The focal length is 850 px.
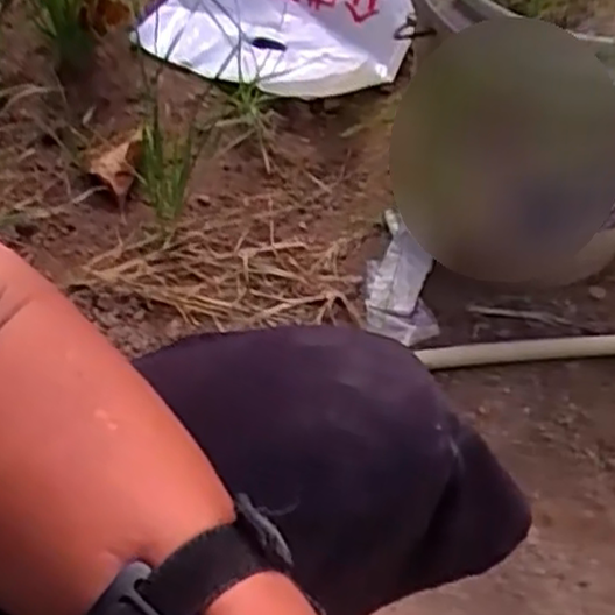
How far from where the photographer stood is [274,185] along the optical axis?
105.3cm

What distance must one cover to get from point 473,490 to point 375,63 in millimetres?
776

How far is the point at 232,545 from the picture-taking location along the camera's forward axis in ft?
0.93

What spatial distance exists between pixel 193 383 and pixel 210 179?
0.70 metres

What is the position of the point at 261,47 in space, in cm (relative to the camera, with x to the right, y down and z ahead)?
(-6.4, -35.9, 117.5)

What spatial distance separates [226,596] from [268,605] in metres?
0.01

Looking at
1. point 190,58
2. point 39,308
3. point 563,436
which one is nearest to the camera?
point 39,308

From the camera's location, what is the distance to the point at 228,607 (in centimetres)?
27.0

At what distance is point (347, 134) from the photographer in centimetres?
111.1

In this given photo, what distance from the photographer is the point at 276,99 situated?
1.06 m

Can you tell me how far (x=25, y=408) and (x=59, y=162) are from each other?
812mm

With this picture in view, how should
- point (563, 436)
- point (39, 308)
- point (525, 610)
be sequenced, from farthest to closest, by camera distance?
point (563, 436), point (525, 610), point (39, 308)

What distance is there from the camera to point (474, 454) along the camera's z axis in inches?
17.38

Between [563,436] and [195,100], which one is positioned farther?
[195,100]

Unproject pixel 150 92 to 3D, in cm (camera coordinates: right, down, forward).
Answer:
(-20.6, -28.2, 111.6)

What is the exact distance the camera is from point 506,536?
499mm

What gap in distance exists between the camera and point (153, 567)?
0.915ft

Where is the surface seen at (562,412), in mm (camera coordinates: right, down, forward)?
(259, 108, 866)

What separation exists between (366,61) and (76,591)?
0.96 m

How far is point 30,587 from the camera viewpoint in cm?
29.8

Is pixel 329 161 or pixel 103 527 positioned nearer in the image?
pixel 103 527

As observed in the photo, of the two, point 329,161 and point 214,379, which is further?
point 329,161

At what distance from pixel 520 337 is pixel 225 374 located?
60.0cm
